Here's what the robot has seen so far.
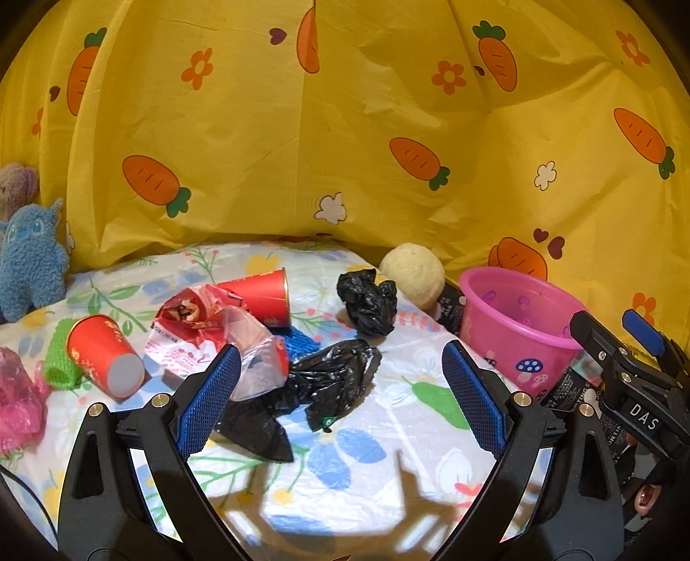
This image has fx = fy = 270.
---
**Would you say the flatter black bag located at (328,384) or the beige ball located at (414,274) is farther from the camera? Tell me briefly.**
The beige ball is deeper.

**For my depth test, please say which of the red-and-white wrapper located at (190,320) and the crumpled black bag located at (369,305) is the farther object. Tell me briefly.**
The crumpled black bag is the more distant one.

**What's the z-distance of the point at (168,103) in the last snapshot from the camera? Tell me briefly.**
About 0.323 m.

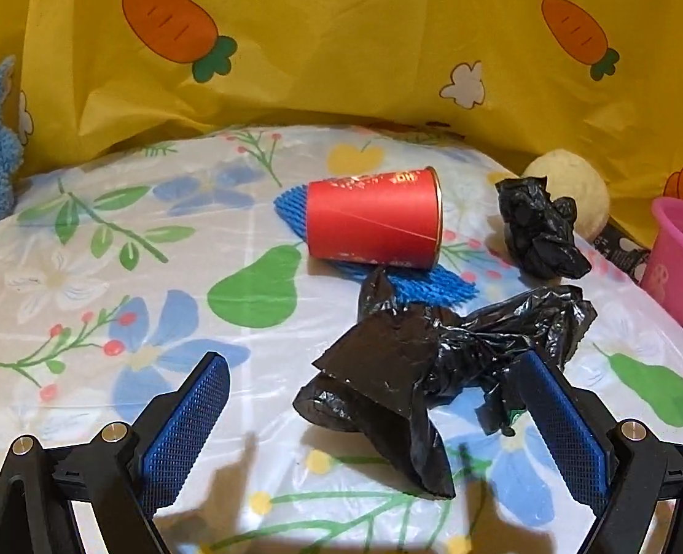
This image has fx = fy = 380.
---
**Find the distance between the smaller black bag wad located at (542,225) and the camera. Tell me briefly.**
Roughly 0.247 m from the viewpoint.

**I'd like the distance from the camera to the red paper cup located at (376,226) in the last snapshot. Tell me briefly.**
I'd estimate 0.227 m.

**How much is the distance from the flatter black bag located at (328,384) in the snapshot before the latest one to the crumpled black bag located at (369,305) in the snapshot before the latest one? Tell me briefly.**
It's about 0.116 m.

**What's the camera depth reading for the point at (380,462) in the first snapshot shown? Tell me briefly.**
Estimated at 0.173 m.

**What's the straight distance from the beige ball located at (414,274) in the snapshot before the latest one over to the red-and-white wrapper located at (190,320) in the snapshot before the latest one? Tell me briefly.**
Best guess: 0.395 m.

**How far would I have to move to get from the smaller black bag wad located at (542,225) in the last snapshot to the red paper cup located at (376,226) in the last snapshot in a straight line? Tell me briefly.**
Roughly 0.129 m in a straight line.

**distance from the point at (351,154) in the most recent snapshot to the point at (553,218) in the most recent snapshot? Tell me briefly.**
It comes to 0.233 m.

